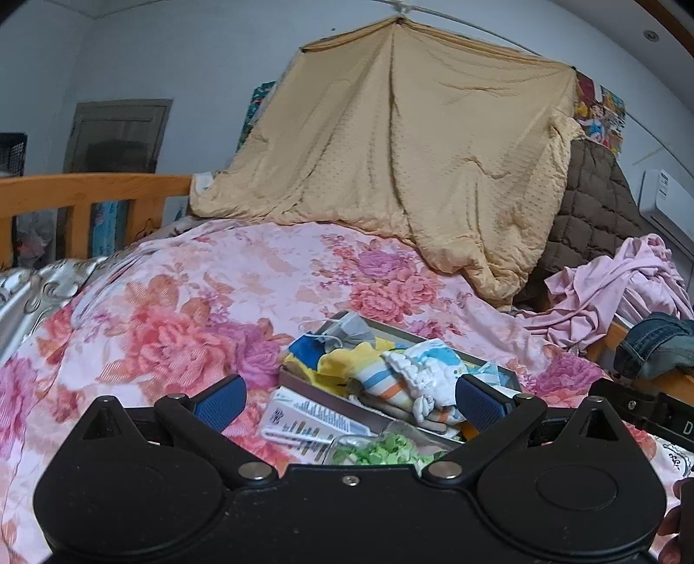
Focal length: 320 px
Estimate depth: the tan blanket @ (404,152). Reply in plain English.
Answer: Maybe 106.4 cm.
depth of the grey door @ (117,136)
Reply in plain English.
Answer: The depth is 134.2 cm.
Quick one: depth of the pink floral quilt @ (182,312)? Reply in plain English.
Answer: Maybe 39.9 cm.
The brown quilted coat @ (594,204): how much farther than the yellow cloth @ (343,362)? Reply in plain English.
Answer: That's about 35.9 cm.
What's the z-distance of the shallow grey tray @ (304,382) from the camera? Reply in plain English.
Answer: That's 38.2 cm.
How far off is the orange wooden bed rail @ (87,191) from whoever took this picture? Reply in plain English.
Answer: The camera is 41.6 cm from the orange wooden bed rail @ (87,191).
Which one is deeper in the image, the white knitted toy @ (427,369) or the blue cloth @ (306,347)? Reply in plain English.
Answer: It's the blue cloth.
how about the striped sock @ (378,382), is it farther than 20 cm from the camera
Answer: yes
